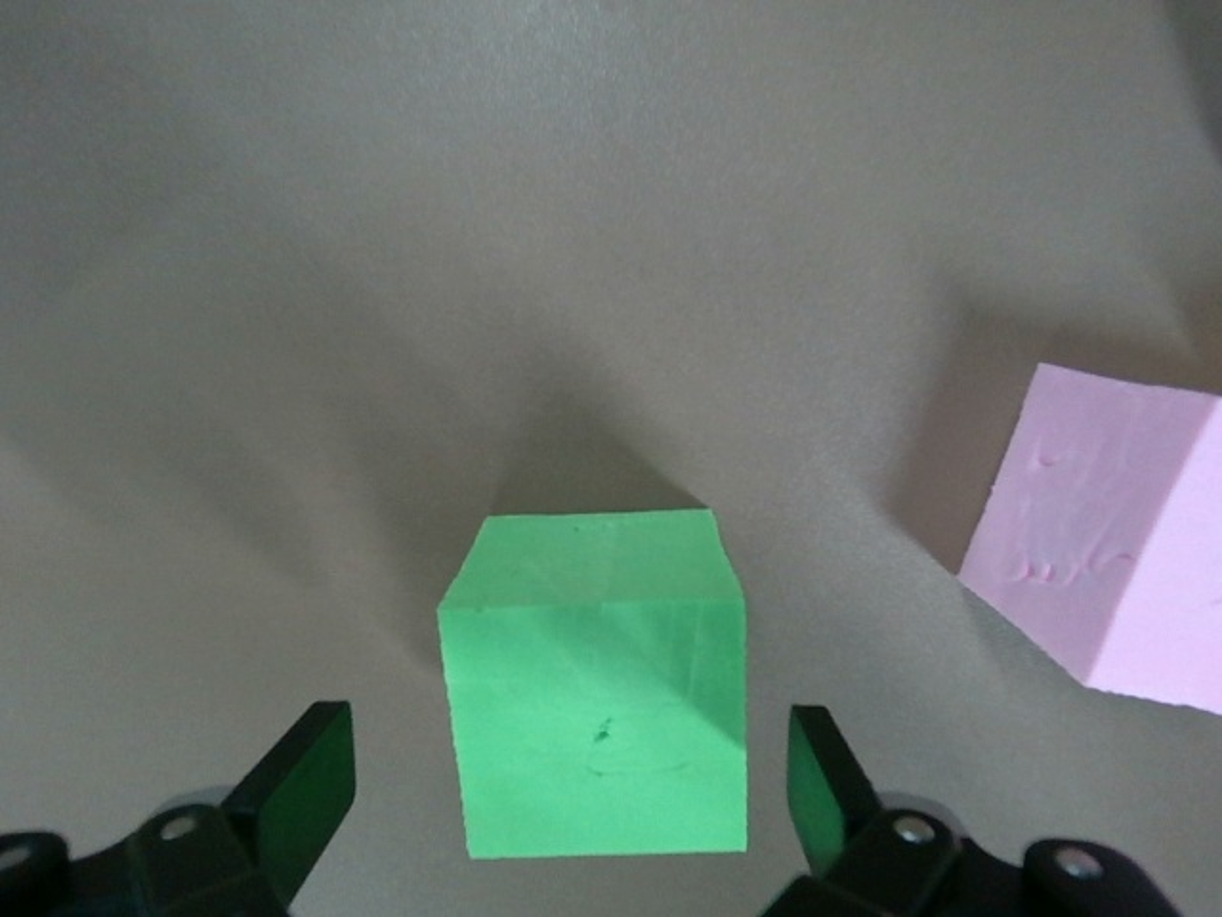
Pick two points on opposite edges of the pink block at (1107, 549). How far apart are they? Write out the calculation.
True size ≈ 6.5 cm
Edge pixels: (1083, 683), (1138, 384)
Apparent size = √((1138 − 1083)² + (683 − 384)²) = 304 px
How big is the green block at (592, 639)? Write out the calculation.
True size ≈ 7.9 cm
Edge pixels: (589, 515), (598, 853)
Apparent size = √((598 − 589)² + (853 − 515)²) = 338 px
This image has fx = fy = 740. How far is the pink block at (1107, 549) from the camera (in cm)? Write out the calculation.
Distance from the camera = focal length × true size ÷ apparent size = 740 × 6.5 ÷ 304 = 15.8 cm
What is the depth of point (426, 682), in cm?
21.7
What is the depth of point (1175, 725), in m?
0.219
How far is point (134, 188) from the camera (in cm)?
18.4
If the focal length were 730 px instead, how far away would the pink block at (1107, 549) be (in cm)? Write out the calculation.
Distance from the camera = focal length × true size ÷ apparent size = 730 × 6.5 ÷ 304 = 15.6 cm
